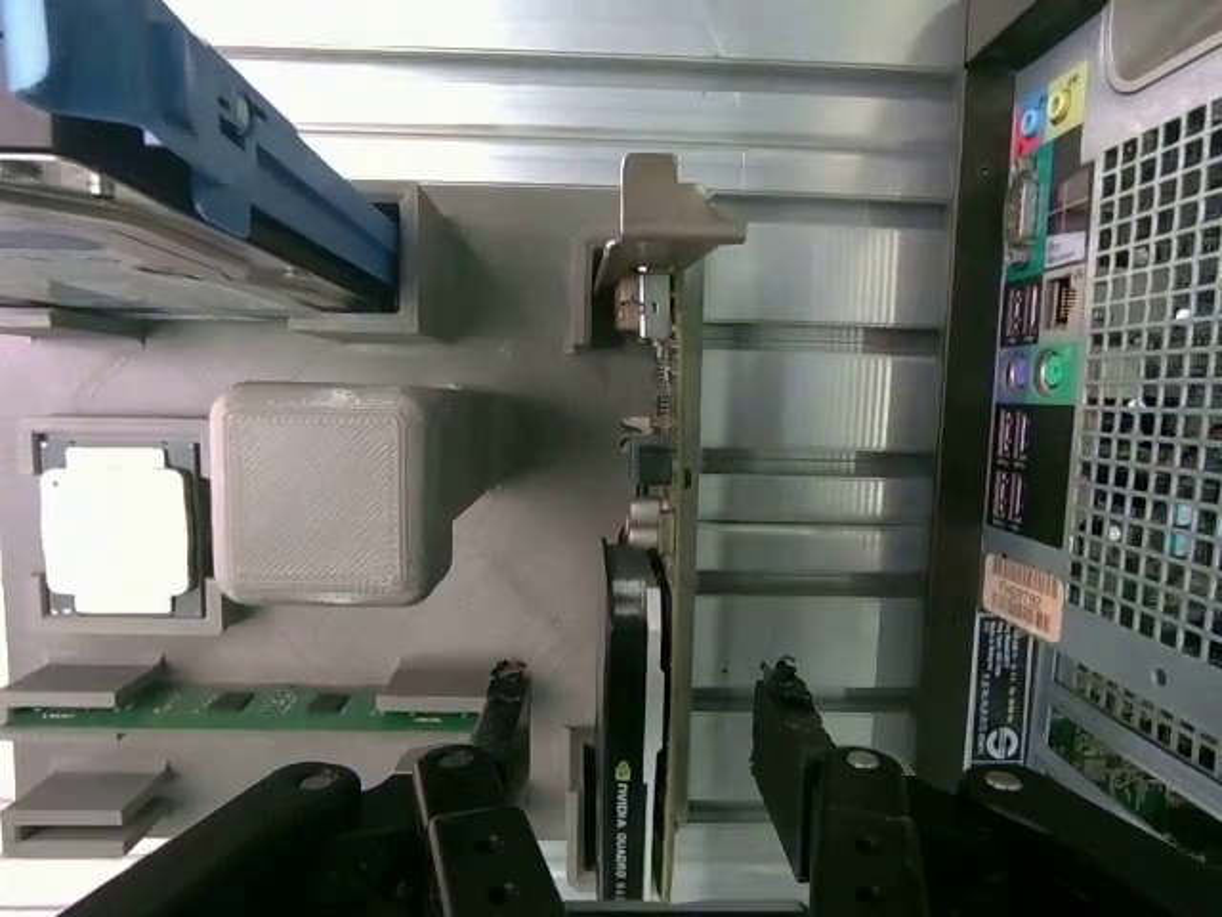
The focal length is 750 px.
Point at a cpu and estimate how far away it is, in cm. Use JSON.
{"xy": [115, 522], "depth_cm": 21.7}
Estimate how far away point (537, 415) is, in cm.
23.4
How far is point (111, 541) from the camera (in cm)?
21.7
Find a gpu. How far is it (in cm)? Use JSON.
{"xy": [631, 767], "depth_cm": 16.5}
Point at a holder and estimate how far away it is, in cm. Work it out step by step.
Location: (316, 493)
Opposite edges: (347, 604), (353, 384)
Size in pixels = sqrt((353 - 347)^2 + (604 - 384)^2) = 220 px
Physical size: about 2.8 cm
Distance from the camera = focal length * physical size / size in pixels = 750 * 2.8 / 220 = 9.5 cm
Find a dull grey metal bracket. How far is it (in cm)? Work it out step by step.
Location: (669, 209)
Opposite edges: (621, 218), (730, 244)
Size in pixels = sqrt((730 - 621)^2 + (244 - 218)^2) = 112 px
Physical size: about 1.8 cm
Distance from the camera = focal length * physical size / size in pixels = 750 * 1.8 / 112 = 12.1 cm
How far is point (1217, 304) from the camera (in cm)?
14.4
